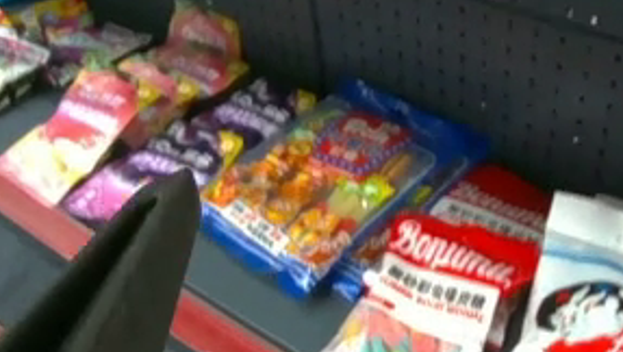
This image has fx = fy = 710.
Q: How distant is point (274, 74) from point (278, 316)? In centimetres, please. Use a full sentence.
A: The direct distance between point (278, 316) and point (274, 74) works out to 37.5 cm.
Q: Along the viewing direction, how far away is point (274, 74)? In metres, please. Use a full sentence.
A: Measured from the camera, point (274, 74) is 0.881 m away.
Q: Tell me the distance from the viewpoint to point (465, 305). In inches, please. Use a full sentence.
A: Relative to the camera, point (465, 305) sits at a depth of 20.6 in.
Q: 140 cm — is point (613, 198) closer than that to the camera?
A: yes
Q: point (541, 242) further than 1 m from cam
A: no
